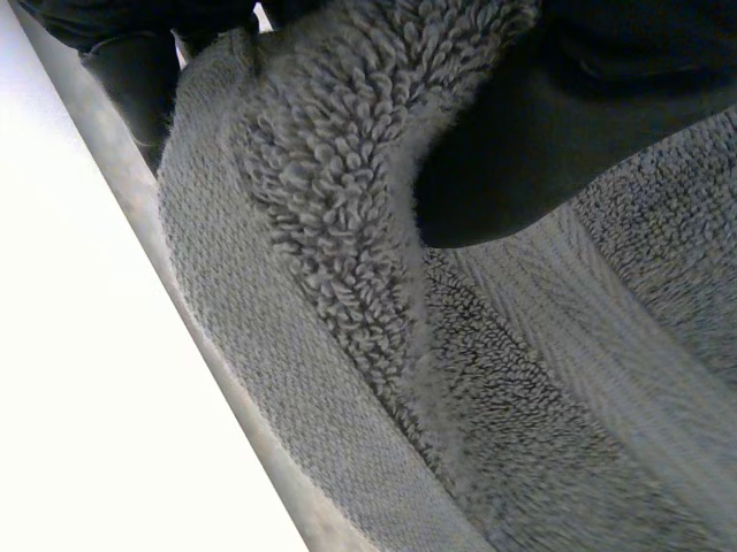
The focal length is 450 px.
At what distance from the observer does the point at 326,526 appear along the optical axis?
55.0 cm
